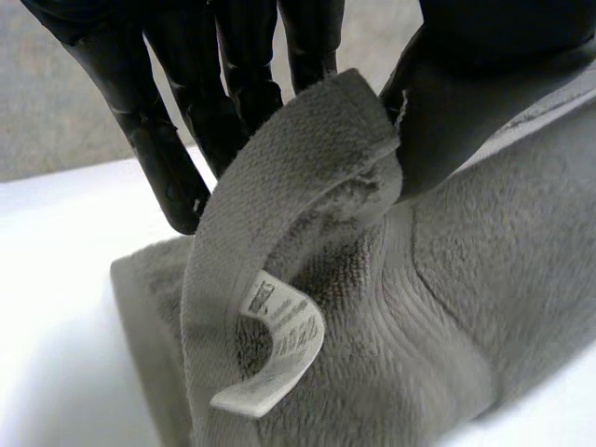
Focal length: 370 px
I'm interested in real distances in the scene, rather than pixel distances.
The Euclidean distance from the spot at 82,158 to the spot at 12,134 measures 8.7 cm.
The Euclidean distance from the spot at 80,110 to the spot at 10,117 measures 8.4 cm.
The Euclidean distance from the spot at 77,126 to the spot at 16,139 measures 7.8 cm.
Seen from the camera, the spot at 12,134 lies at a depth of 49.7 cm.
Looking through the camera, the spot at 10,117 is about 49.1 cm away.
The distance between the lens and the spot at 16,139 is 50.1 cm.
The spot at 77,126 is at a depth of 53.7 cm.
The range from the camera to the spot at 55,165 is 53.4 cm.
